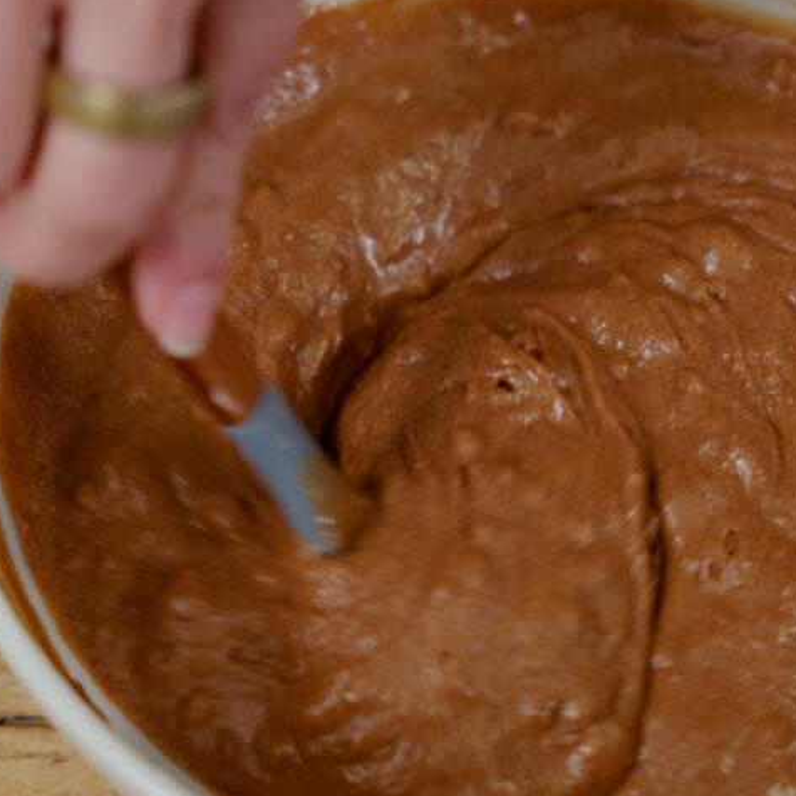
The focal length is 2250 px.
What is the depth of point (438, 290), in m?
0.427
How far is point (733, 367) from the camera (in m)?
0.402
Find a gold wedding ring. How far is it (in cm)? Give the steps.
Position in the image: (126, 106)
Endpoints: (44, 99), (206, 111)
Apparent size = √((206 − 44)² + (111 − 99)²) = 162 px
True size ≈ 2.0 cm
Depth = focal length × true size / apparent size = 2250 × 2.0 / 162 = 27.8 cm
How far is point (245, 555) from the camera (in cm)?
38.3
